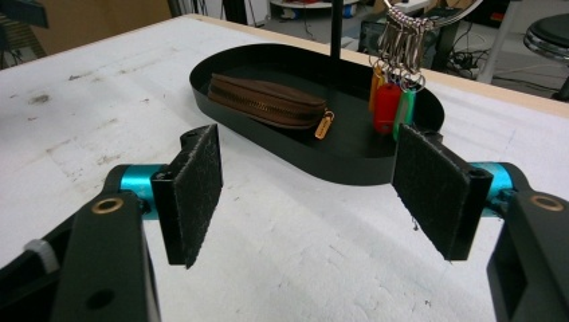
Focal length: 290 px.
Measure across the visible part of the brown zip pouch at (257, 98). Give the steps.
Real size ≈ 12.4 cm
Opposite edges: (209, 85), (330, 120)
Size in the image = √((330 − 209)² + (120 − 85)²) = 126 px
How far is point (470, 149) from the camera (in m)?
0.260
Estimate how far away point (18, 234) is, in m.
0.223
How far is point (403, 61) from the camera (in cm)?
22.2
